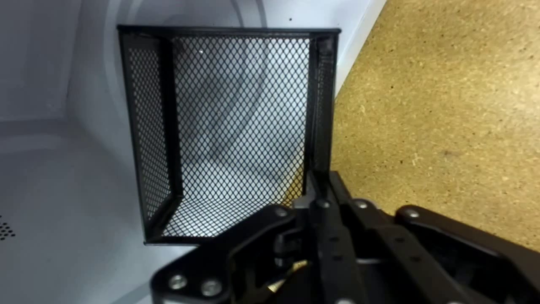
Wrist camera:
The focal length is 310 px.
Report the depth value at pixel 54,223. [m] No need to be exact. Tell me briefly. From the viewpoint of this photo, pixel 54,223 is 0.28 m away.
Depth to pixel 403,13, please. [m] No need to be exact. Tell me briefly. In this image, the depth of pixel 403,13 is roughly 0.24 m.
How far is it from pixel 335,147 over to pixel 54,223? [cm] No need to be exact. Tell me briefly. Straight-line distance, pixel 335,147 to pixel 54,223: 27 cm.
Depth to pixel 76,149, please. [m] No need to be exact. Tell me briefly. Measured from the camera, pixel 76,149 is 0.37 m away.
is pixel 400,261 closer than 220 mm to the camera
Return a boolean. true
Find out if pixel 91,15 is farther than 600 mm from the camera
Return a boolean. false
